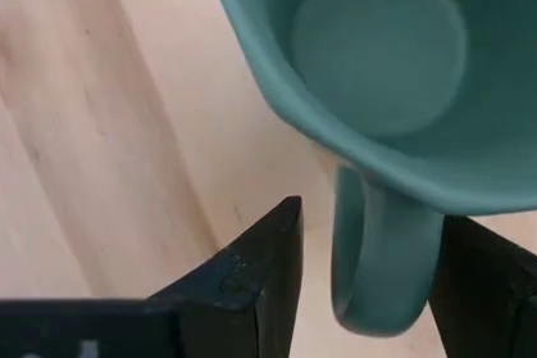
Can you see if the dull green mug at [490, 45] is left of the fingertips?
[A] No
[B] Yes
A
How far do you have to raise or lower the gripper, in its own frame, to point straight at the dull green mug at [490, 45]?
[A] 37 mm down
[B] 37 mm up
B
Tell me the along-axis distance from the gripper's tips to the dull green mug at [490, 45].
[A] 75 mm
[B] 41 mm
B
